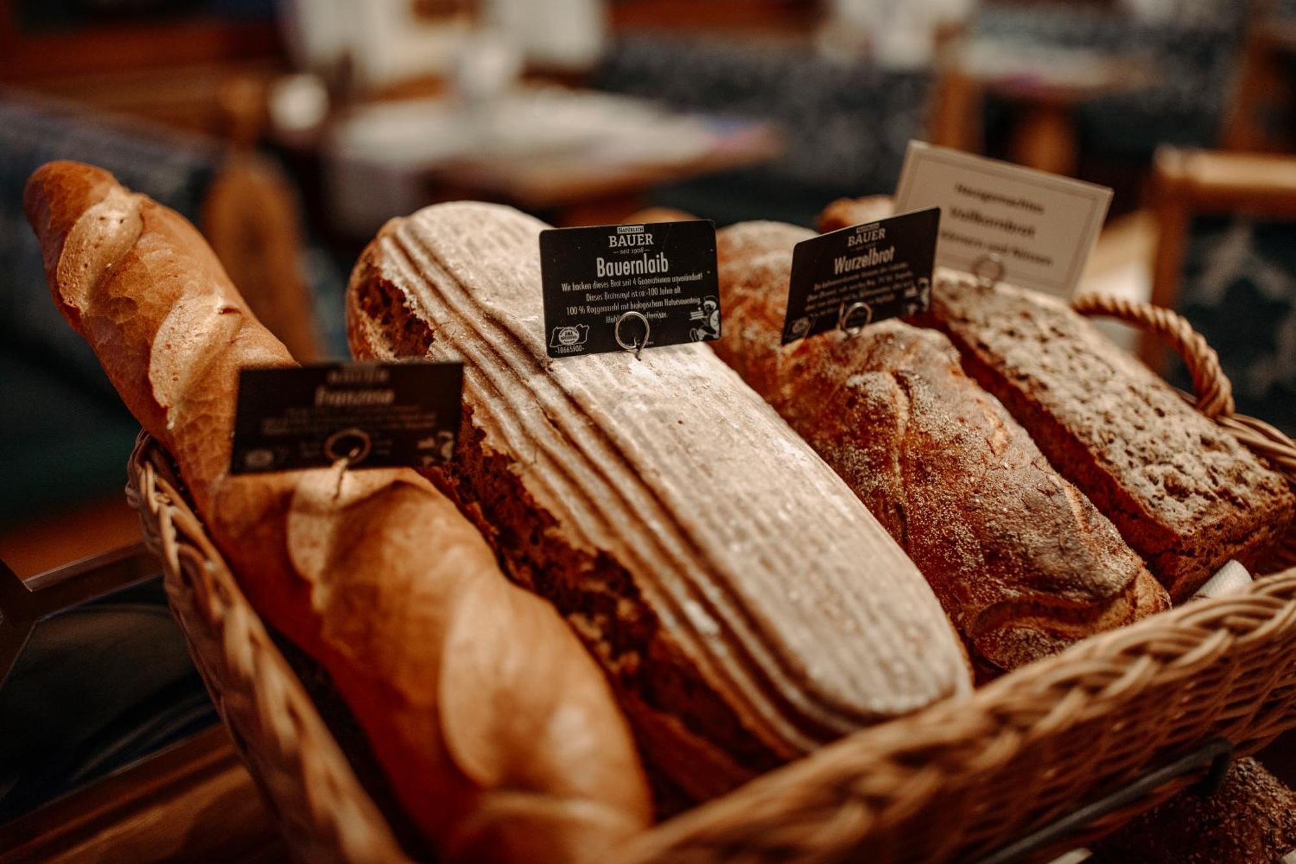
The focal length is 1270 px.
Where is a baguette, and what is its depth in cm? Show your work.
Location: (351, 557)
Endpoints: (35, 178), (600, 852)
Apparent size = sqrt((600 - 35)**2 + (852 - 178)**2) = 879 px
True size ~ 34.9 cm
Depth = focal length * true size / apparent size = 1270 * 34.9 / 879 = 50.4 cm
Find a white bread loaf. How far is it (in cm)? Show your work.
Location: (658, 515)
Endpoints: (378, 235), (871, 723)
Apparent size = sqrt((871 - 378)**2 + (723 - 235)**2) = 694 px
True size ~ 28.9 cm
Depth = focal length * true size / apparent size = 1270 * 28.9 / 694 = 52.9 cm
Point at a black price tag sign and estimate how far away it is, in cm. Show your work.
Location: (346, 415)
Endpoints: (234, 426), (460, 402)
Apparent size = sqrt((460 - 234)**2 + (426 - 402)**2) = 227 px
True size ~ 9.0 cm
Depth = focal length * true size / apparent size = 1270 * 9.0 / 227 = 50.4 cm
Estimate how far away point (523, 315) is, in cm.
62.0
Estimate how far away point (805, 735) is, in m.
0.477
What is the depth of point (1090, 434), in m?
0.623
